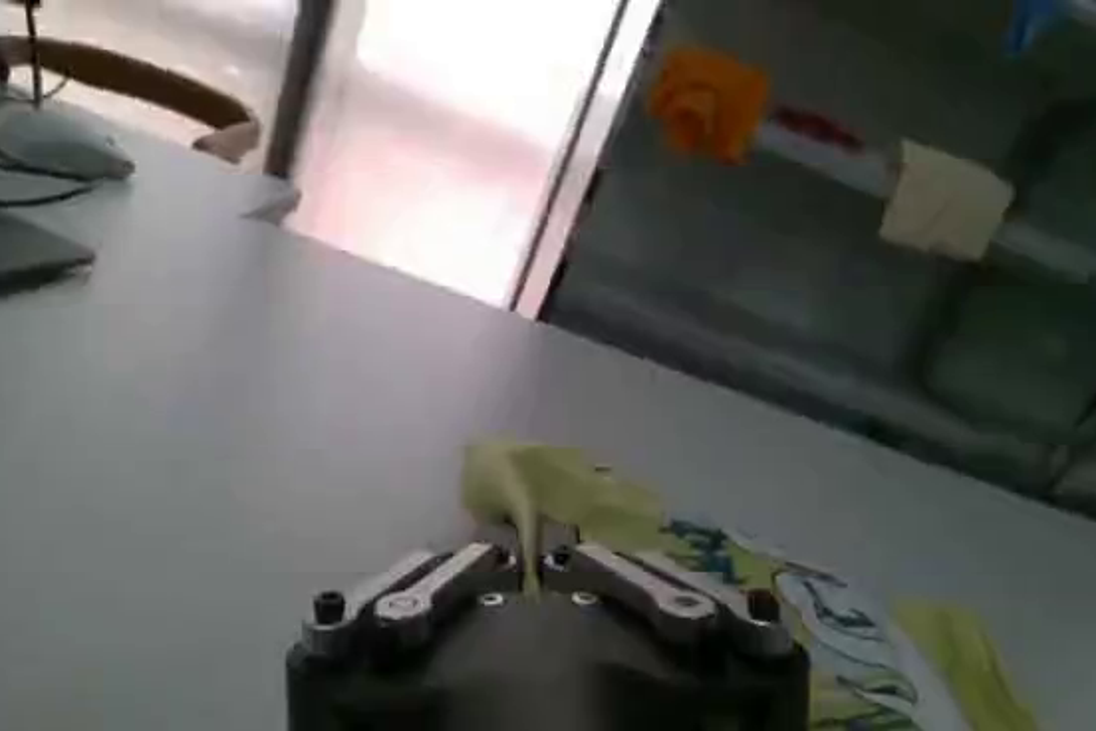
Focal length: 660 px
Input: the cream cloth at pixel (946, 201), width
In metres, please.
Output: It measures about 0.198 metres.
Input: 0.14 metres of clearance, enough for the orange cloth at pixel (711, 102)? Answer yes or no.
Output: No
Input: Could you figure out which of the orange cloth at pixel (711, 102) and the computer mouse is farther away?
Output: Looks like the orange cloth.
